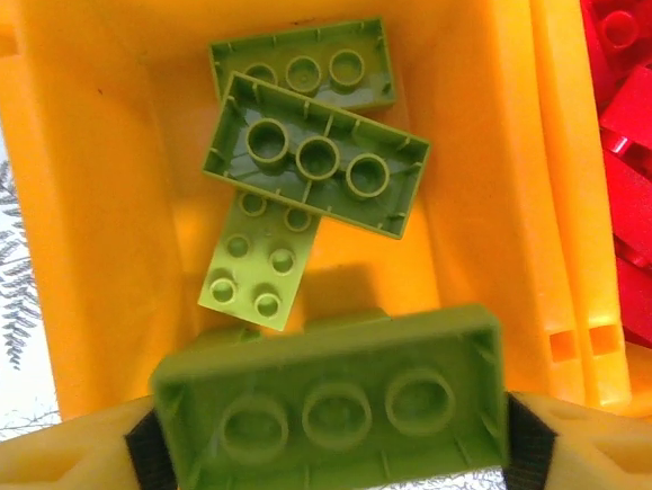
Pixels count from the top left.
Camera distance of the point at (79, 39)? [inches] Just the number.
4.5
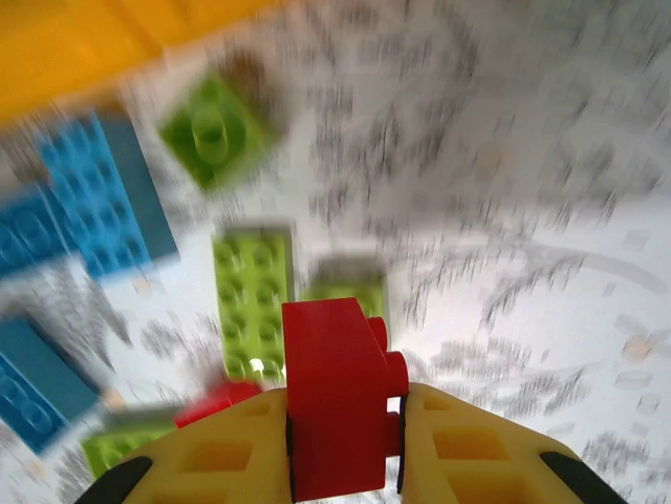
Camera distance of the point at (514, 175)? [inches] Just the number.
5.8
